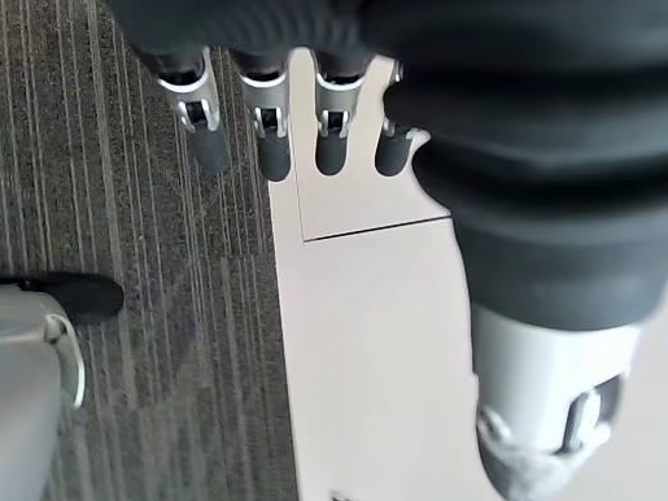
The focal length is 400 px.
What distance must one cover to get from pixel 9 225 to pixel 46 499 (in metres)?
0.361

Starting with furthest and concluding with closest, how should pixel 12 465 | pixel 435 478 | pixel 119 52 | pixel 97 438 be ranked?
pixel 119 52 > pixel 97 438 > pixel 435 478 > pixel 12 465

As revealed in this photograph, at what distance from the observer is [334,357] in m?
0.638

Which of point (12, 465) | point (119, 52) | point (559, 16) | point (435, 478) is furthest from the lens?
point (119, 52)

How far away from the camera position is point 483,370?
6.7cm

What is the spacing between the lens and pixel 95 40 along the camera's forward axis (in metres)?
0.608

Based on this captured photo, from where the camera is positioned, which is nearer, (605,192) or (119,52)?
(605,192)

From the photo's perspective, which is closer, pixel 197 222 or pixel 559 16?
pixel 559 16

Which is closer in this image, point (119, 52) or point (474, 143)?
point (474, 143)

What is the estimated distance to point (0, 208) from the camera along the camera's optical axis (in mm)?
520

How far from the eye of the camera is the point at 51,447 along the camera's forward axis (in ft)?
0.634

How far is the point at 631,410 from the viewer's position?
0.329m

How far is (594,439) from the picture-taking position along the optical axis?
62 mm

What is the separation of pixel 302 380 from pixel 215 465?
0.190m

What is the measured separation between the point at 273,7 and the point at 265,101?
0.280ft

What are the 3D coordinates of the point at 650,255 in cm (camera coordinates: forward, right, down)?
(4.8, 3.7, 0.1)

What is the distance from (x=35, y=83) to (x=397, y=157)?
63.4 cm

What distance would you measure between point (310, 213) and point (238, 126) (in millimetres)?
228

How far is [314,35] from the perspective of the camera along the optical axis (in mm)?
69

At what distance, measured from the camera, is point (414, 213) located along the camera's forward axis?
1.619 ft

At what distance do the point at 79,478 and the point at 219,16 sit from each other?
672 mm

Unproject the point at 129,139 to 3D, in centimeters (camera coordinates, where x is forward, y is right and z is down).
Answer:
(62.3, -31.9, -17.2)

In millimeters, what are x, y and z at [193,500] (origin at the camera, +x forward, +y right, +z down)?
(624, -219, 390)
